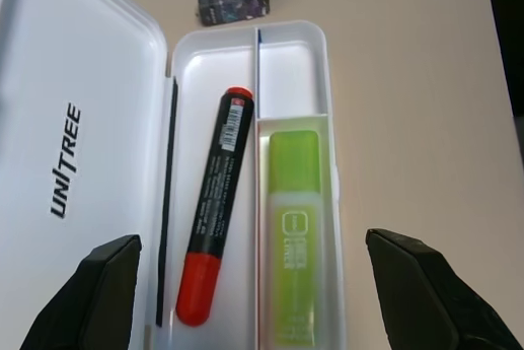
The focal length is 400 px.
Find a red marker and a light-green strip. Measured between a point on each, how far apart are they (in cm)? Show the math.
Red marker: pixel (212, 209), depth ≈ 19.2 cm
Light-green strip: pixel (295, 241), depth ≈ 18.5 cm
Gap across the image ≈ 4.1 cm
Depth gap = 19.2 − 18.5 = 0.7 cm
Straight-line distance = √(gap across the image² + depth gap²) = √(4.1² + 0.7²) = 4.2 cm
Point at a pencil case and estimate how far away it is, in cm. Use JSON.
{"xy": [53, 190], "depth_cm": 16.5}
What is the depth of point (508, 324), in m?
0.17
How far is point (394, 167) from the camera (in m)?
0.20
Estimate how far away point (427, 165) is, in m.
0.20
